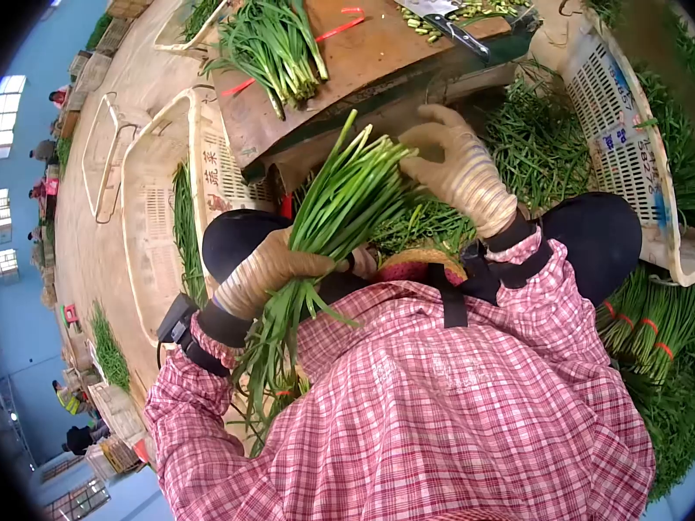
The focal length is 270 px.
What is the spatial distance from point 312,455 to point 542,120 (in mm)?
863

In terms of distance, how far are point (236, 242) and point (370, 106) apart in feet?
1.208

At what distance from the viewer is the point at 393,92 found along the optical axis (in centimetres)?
44.1

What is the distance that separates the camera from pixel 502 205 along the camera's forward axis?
220mm

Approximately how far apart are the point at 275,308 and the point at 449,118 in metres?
0.297

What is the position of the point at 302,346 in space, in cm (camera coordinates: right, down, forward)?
(-7.3, 13.6, 40.5)

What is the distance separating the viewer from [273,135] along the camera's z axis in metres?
0.400

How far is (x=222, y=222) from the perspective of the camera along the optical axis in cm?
38.0

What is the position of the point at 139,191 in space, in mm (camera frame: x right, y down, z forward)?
(-741, -243, 707)

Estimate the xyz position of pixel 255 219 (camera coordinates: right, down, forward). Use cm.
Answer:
(-14.4, -6.3, 39.5)

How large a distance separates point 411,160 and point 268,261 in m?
0.191

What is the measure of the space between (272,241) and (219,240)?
134 mm

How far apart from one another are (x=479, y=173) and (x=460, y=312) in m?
0.184

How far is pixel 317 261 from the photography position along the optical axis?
0.304 m

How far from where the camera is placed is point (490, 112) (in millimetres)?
563

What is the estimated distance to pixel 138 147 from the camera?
62.8 centimetres

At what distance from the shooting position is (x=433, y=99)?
483 millimetres

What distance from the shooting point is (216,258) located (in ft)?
1.272
